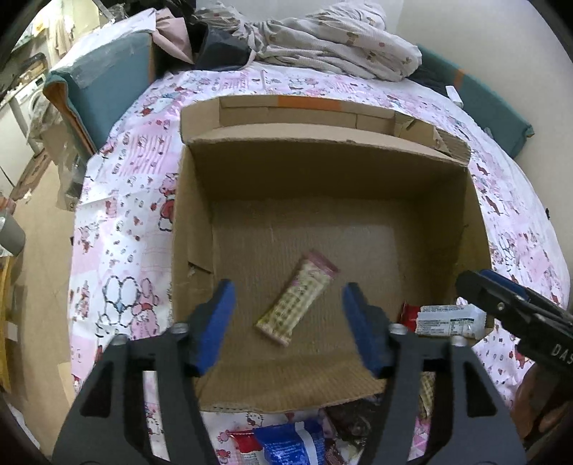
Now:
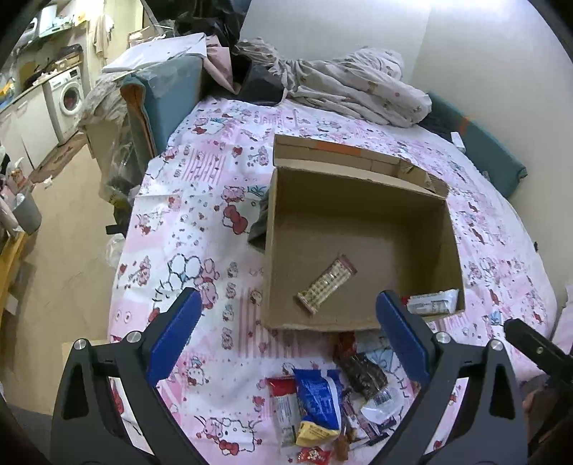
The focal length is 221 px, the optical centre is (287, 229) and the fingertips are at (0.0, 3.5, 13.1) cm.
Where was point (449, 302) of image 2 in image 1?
[475, 322]
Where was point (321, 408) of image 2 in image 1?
out of view
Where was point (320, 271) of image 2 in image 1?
[283, 284]
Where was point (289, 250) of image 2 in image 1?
[239, 257]
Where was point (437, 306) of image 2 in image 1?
[459, 326]
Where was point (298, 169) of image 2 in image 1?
[222, 139]
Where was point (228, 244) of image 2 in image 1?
[166, 255]
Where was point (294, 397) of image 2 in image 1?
[262, 455]
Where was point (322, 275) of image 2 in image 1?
[286, 289]
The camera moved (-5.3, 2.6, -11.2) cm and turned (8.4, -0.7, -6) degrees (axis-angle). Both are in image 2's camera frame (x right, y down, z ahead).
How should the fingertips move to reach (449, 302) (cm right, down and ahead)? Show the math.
Match in image 1: (475, 322)
Lens distortion: too large to triangulate
Depth by eye ≈ 23.7 cm
Right of the camera ≈ 22.8 cm
Down from the camera ≈ 10.4 cm
From the fingertips = (right, down, depth) − fingertips = (22.8, 10.4, 23.7) − (0.0, 3.5, 13.1) = (22.8, 6.9, 10.6) cm
Would the fingertips close on that exact spot? no
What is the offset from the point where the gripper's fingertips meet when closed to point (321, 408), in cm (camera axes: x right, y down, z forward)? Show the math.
Match in image 1: out of view, so can't triangulate
Depth by eye ≈ 17.4 cm
Right of the camera ≈ 3.5 cm
Down from the camera ≈ 18.9 cm
From the fingertips = (right, down, depth) − fingertips = (3.5, 18.9, 17.4) − (0.0, 3.5, 13.1) = (3.5, 15.4, 4.3) cm
Would the fingertips close on that exact spot? no
